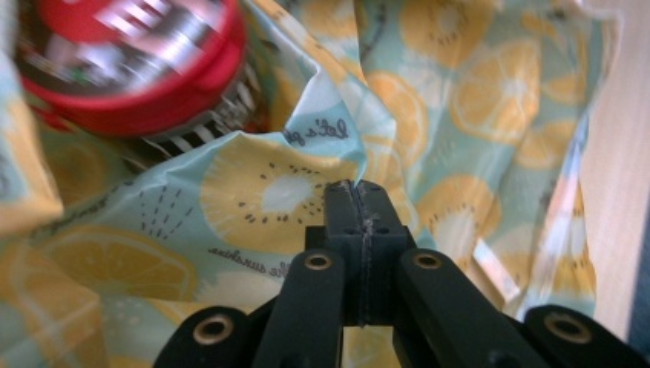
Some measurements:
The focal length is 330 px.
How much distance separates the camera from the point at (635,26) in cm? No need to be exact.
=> I'd estimate 18 cm.
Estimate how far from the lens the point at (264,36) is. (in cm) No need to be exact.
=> Its depth is about 11 cm.
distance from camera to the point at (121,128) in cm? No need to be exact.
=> Approximately 9 cm.
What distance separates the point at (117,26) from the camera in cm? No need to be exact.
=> Depth: 9 cm.
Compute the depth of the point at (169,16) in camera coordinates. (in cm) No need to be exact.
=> It's about 9 cm away.
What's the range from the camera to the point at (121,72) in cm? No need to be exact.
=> Maybe 8 cm.
